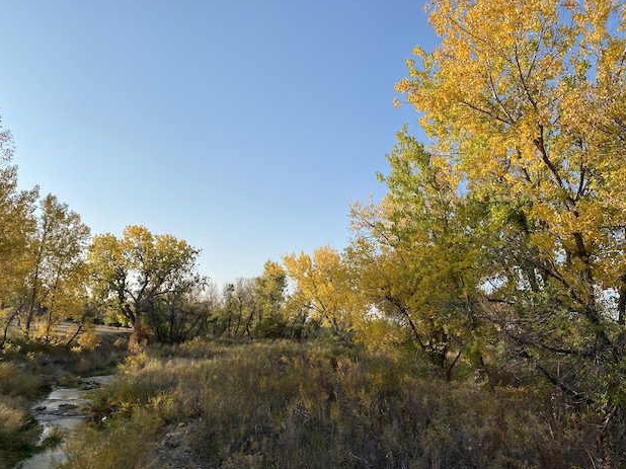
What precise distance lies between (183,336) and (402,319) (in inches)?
1146

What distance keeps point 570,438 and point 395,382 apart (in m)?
4.38

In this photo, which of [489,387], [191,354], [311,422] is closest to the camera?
[311,422]

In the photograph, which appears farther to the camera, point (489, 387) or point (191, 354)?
point (191, 354)

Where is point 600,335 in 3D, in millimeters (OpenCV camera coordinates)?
(4201, 1490, 5736)

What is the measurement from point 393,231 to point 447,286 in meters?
2.57

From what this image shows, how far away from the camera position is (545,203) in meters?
6.95

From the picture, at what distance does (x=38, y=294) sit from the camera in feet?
76.1

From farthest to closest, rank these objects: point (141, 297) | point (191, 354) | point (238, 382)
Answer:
point (141, 297)
point (191, 354)
point (238, 382)

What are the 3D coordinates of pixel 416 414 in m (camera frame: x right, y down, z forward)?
(1.91, 3.32, 7.07)

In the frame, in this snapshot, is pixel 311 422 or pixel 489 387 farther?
pixel 489 387

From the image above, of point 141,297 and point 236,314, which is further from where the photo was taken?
point 236,314

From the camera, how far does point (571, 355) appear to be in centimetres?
596

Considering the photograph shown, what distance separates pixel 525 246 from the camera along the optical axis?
6822 millimetres

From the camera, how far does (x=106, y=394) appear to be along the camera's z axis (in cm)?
1121

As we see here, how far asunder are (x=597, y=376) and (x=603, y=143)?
3.39 m

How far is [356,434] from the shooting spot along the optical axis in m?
6.55

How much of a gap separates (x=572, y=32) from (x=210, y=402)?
1028 centimetres

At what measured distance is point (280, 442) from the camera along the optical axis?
21.1 ft

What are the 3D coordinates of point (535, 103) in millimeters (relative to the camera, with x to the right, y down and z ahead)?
(3546, -2078, 6326)

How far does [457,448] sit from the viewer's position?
555 centimetres

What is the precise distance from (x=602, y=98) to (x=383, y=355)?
392 inches

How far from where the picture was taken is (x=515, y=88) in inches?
272
